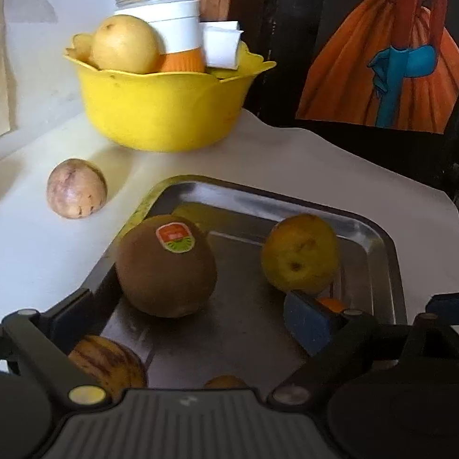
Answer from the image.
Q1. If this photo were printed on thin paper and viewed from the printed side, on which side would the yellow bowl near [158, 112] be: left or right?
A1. left

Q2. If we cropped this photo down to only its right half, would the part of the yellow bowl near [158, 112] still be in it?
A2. no

